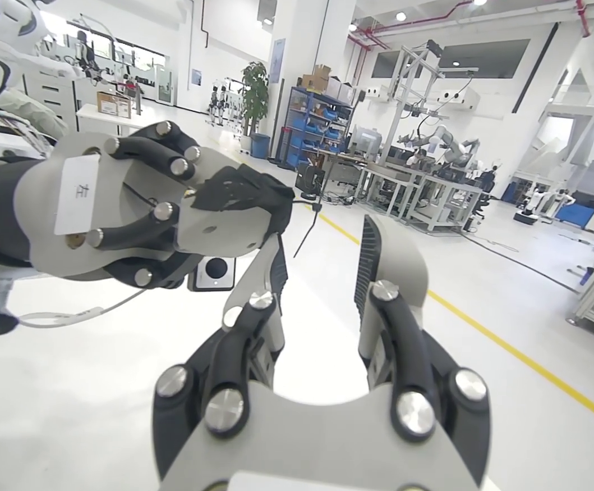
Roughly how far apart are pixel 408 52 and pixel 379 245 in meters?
4.564

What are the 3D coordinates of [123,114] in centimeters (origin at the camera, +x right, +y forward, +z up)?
(-154.7, 238.7, 119.3)

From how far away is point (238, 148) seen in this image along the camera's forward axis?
5.644m

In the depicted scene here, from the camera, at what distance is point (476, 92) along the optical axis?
512.6 centimetres

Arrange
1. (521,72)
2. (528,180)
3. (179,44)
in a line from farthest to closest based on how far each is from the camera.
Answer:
(179,44), (528,180), (521,72)

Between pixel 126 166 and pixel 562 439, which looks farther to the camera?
pixel 562 439

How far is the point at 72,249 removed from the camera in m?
0.129

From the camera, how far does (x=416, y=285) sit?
86 millimetres

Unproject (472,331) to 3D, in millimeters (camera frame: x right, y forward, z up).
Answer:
(1253, 1679, -610)

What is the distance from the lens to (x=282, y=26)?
4436mm

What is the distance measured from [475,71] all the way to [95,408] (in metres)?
7.162

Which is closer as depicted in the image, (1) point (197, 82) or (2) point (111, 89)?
(2) point (111, 89)

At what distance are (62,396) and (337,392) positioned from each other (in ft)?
1.081

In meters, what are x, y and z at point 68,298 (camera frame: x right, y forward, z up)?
(-0.349, 0.433, -0.079)

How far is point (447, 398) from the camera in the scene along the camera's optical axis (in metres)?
0.059

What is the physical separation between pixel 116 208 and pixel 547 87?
7.471 meters

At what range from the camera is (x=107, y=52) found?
5112 millimetres

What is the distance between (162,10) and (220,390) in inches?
315.63

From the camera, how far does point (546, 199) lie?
5402mm

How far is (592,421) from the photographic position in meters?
1.195

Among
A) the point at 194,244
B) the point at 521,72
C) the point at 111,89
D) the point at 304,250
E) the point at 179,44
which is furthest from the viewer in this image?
the point at 179,44

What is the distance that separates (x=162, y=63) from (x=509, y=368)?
7926mm
